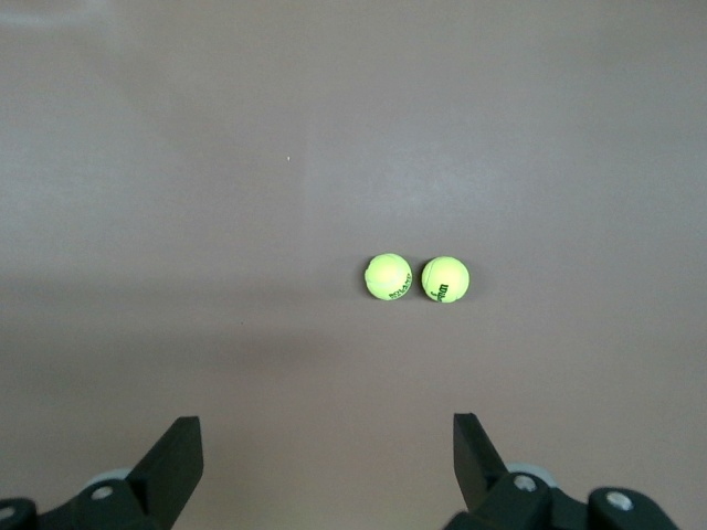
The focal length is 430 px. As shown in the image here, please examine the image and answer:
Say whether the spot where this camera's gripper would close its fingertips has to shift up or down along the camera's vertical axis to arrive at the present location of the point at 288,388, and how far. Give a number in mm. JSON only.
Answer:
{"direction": "down", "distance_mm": 131}

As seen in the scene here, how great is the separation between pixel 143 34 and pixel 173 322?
0.43 m

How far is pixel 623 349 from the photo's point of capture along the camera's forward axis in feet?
2.19

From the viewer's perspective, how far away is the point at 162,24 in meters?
0.61

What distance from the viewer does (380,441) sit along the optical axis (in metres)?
0.68

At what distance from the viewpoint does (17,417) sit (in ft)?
2.21

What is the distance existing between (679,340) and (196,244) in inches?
30.21

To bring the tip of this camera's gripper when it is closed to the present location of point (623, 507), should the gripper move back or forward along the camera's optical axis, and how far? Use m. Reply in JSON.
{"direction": "back", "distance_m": 0.071}

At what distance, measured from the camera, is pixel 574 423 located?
0.68m

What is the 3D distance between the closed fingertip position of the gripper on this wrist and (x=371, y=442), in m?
0.56

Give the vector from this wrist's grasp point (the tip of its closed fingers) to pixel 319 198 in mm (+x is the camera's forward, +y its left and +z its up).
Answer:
(476, 44, 162)

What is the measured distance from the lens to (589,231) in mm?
647

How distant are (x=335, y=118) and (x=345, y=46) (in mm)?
103

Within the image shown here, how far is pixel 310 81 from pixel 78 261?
0.45 metres

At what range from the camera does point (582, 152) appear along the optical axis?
634 millimetres

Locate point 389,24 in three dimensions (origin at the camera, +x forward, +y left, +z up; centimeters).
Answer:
(61.3, -4.8, 35.0)

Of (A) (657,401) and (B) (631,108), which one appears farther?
(A) (657,401)

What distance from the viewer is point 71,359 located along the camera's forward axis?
665 mm

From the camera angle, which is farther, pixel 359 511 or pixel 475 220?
pixel 359 511

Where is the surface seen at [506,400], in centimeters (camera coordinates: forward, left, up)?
(67.7, -23.9, -21.2)

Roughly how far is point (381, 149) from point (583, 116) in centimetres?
30.4

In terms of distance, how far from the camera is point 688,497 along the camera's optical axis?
0.69 metres

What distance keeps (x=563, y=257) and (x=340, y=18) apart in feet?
1.59

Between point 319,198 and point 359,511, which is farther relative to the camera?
point 359,511

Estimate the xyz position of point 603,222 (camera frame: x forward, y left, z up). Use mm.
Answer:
(646, -376, 68)
